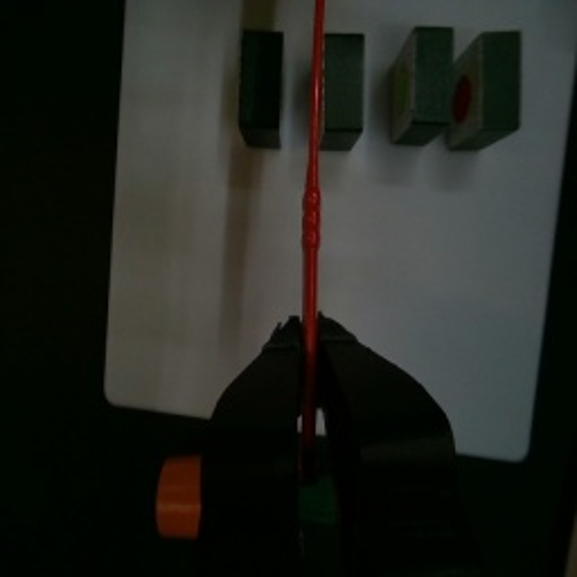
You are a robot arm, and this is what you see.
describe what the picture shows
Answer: A black gripper holds a thin red stick over a white board with four dark grey-green blocks near its top, and an orange object sits at the lower left beside the gripper.
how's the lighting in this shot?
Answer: It's quite dim, with the edges of the frame falling almost to black.
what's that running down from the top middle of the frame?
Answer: It's a thin, glossy red stick with a few ridges partway along it.
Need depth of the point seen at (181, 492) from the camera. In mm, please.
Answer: 220
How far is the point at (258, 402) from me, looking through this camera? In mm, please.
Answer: 82
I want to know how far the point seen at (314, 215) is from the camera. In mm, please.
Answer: 116
